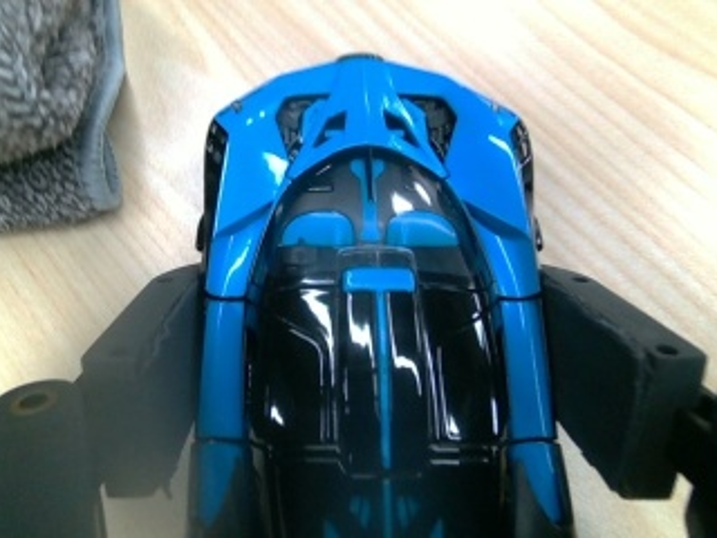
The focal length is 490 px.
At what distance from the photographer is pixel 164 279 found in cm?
8.2

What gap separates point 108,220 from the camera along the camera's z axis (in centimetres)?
11.9

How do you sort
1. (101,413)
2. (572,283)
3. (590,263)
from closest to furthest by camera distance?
(101,413)
(572,283)
(590,263)

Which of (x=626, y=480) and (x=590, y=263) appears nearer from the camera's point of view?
(x=626, y=480)

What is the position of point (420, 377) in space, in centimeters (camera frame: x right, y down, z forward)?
(0.9, 1.6, 7.3)

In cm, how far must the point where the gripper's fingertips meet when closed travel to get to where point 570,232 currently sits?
5.7

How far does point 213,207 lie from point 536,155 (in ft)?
0.30

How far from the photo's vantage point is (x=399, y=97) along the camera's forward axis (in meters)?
0.09

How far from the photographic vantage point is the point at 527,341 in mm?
78

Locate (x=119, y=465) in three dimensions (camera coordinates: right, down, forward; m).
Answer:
(-0.032, 0.026, 0.062)

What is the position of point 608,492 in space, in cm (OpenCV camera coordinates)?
(4.6, 4.1, 9.4)

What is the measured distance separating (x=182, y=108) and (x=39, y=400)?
9.7 centimetres

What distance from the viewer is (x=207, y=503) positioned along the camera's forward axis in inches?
2.69

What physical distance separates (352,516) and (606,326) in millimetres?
45

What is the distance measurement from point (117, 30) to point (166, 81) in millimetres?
26

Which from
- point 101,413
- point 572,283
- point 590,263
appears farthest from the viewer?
point 590,263

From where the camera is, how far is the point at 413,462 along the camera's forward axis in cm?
7.1

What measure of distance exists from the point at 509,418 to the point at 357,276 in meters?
0.03

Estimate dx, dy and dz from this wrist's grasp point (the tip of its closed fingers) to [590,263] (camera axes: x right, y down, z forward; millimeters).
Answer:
(56, -8, 11)

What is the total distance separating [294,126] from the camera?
0.09 meters

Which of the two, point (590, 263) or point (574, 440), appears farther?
point (590, 263)

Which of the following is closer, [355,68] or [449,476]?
[449,476]

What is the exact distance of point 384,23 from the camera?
148 mm

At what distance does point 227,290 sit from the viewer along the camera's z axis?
0.08m

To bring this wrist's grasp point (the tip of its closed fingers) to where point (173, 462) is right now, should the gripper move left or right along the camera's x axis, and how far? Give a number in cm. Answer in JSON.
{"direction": "left", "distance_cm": 2.9}

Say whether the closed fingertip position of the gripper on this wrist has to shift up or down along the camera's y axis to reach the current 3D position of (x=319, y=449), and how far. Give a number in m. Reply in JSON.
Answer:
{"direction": "down", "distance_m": 0.020}

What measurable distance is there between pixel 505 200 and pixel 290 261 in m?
0.04
